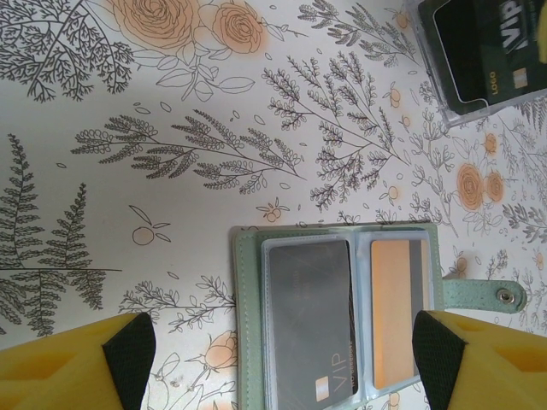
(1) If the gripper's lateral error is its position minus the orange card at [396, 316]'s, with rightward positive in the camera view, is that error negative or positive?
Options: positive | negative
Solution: negative
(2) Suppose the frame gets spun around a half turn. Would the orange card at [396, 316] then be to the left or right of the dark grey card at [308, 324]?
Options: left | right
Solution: left
